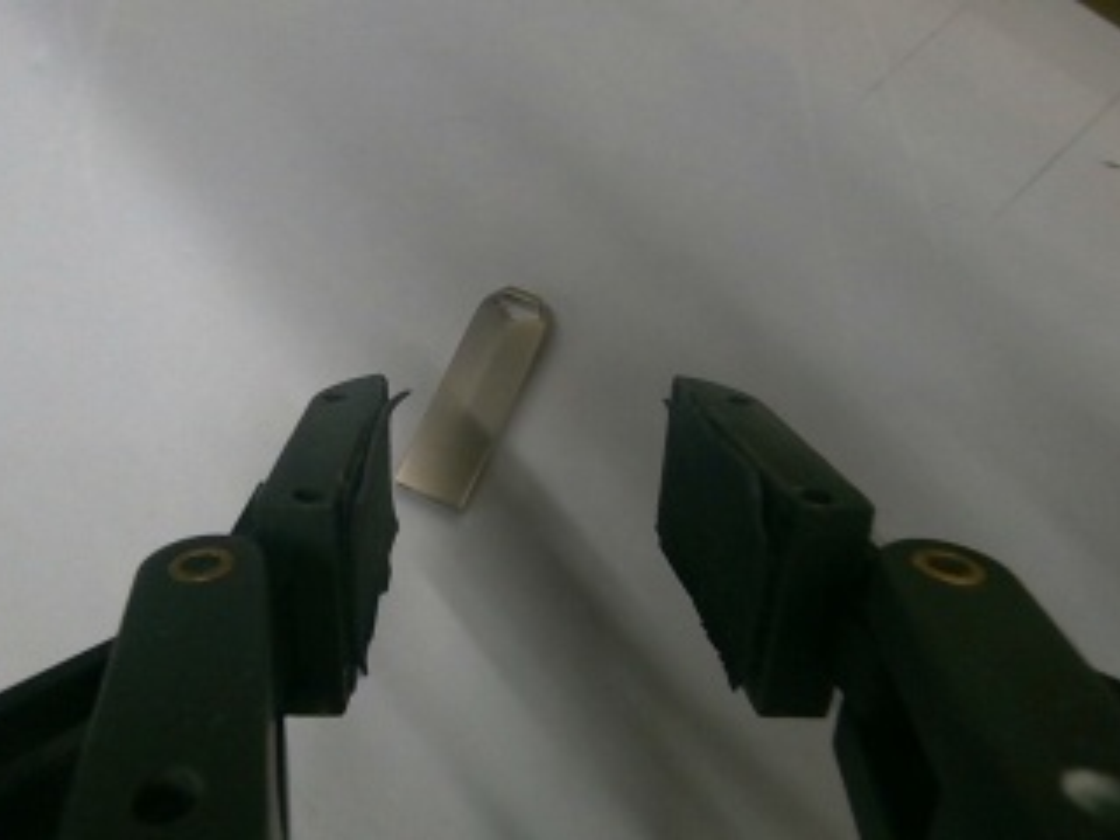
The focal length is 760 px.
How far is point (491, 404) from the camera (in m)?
0.126
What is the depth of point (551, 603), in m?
0.119
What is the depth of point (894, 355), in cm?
12.5
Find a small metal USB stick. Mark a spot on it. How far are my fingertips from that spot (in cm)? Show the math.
Where the fingertips would meet: pixel (527, 464), depth: about 11.2 cm
Small metal USB stick: pixel (477, 400), depth: about 12.6 cm
Forward = object depth - fingertip depth = 12.6 - 11.2 = 1.4 cm
Right of the fingertips: about -0.7 cm
Down from the fingertips: about -1.0 cm
Distance = sqrt(forward^2 + right^2 + down^2) = sqrt(1.4^2 + (-0.7)^2 + (-1.0)^2) = 1.9 cm
